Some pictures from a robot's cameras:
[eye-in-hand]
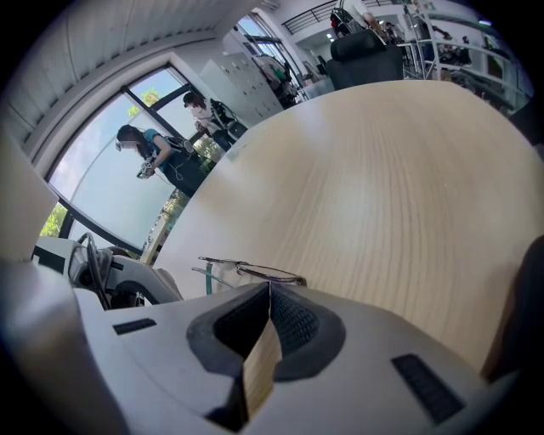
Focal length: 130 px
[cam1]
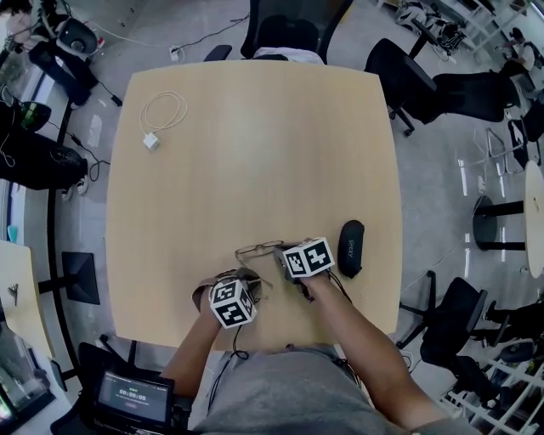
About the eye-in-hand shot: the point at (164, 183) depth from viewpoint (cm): 148.8
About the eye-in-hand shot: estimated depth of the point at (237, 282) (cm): 15.5
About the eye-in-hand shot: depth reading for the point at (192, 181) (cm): 114.0
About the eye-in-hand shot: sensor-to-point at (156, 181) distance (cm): 139.8
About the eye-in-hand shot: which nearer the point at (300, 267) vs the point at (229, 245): point at (300, 267)
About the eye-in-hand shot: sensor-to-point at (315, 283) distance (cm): 10.7
